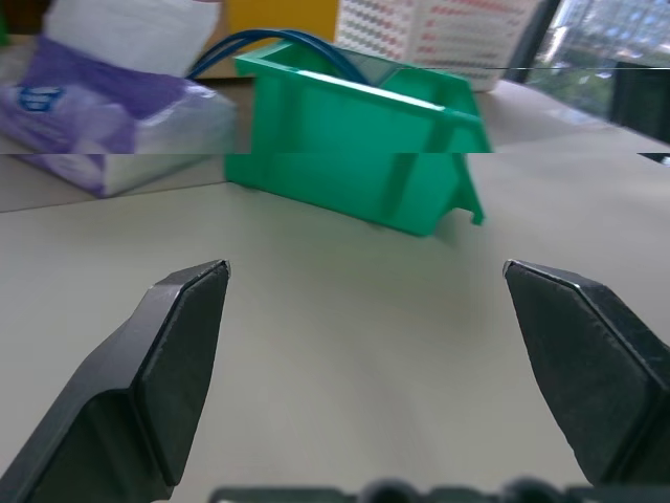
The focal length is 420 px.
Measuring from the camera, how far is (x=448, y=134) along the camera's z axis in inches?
8.91

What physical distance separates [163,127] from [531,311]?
9.04 inches

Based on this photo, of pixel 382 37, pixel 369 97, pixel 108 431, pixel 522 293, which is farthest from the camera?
pixel 382 37

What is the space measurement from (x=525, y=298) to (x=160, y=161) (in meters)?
0.23

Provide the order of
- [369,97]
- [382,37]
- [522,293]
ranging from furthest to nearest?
1. [382,37]
2. [369,97]
3. [522,293]

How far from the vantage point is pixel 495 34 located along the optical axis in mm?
546

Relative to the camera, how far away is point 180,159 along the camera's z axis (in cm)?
26.7

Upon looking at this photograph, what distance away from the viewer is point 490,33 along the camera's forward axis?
1.771 feet

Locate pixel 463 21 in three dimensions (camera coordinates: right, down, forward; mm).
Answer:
(156, -283, 500)

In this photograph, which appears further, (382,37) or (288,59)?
(382,37)

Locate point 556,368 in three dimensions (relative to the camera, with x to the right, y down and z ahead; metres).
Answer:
(0.044, 0.023, 0.081)

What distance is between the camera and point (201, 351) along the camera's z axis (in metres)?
0.08

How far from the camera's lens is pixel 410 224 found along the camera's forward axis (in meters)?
0.27

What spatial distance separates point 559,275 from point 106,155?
0.23 metres

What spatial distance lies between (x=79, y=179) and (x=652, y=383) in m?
0.26

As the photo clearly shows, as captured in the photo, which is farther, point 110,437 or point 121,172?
point 121,172

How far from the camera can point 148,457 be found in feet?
0.21

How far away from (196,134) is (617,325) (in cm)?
25.6

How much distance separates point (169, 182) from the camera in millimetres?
263

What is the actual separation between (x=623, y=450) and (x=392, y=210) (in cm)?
20.6

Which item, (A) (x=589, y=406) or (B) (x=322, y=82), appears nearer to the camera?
(A) (x=589, y=406)

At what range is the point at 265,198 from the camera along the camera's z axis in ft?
0.92

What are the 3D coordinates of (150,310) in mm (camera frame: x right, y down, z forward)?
(-32, 10, 71)
